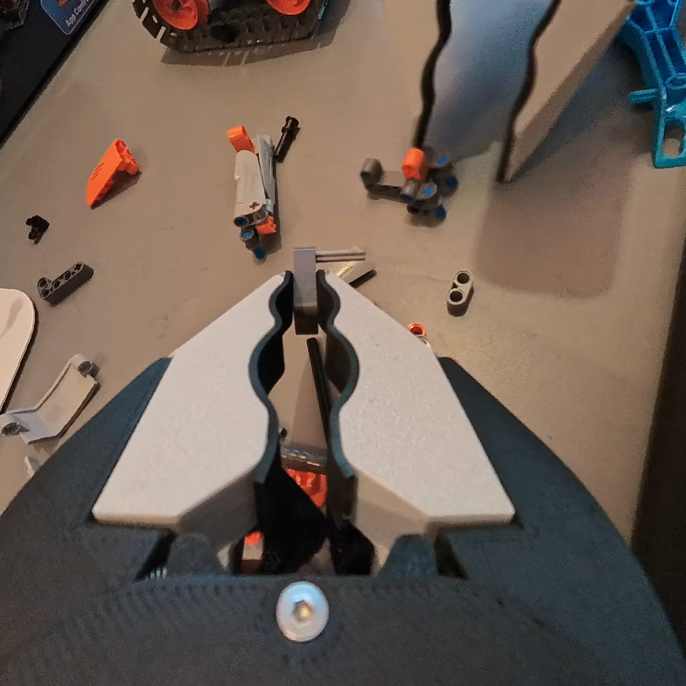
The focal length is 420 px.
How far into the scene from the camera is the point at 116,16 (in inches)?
12.12

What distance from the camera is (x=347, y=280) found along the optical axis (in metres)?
0.180

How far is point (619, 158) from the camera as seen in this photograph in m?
0.175

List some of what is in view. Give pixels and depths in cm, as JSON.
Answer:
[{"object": "two-hole connector", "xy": [460, 292], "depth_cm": 16.7}, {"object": "grey-white assembly", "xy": [255, 188], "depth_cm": 19.0}, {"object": "beige table", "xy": [157, 91], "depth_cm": 26.4}, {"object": "orange wedge", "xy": [111, 171], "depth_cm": 23.0}]

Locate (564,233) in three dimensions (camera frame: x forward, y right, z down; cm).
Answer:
(17.1, 8.5, -4.4)

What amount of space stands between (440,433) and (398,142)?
170 mm

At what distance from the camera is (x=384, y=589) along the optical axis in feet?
0.176

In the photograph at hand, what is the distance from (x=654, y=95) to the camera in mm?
165

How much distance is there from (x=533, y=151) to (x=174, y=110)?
0.701ft

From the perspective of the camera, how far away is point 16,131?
0.292 meters

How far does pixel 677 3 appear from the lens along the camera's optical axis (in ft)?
0.582

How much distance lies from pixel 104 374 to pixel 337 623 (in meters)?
0.195

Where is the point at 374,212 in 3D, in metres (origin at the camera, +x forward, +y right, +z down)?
(0.195, 0.013, -0.062)

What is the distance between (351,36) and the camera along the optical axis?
235mm

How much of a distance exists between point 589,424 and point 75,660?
15.1cm
